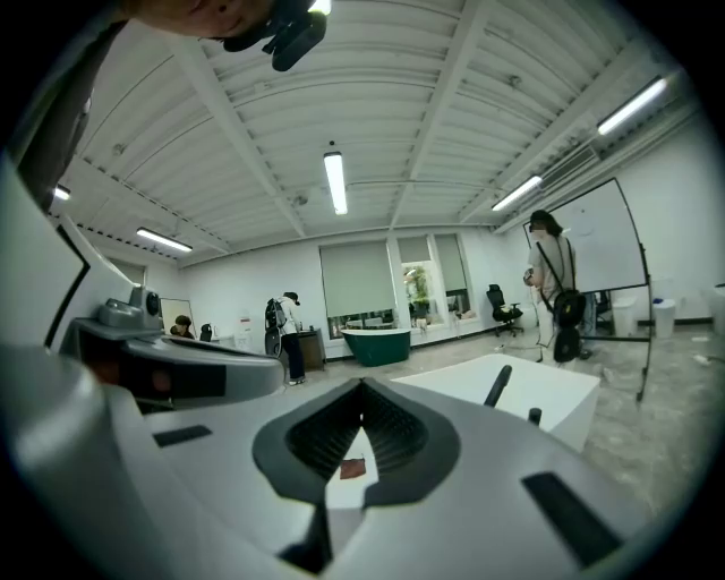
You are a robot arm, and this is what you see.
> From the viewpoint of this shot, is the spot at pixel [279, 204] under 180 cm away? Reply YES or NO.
NO
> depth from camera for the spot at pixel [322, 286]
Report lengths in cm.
351.1 cm
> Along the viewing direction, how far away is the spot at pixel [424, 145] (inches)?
59.6 in
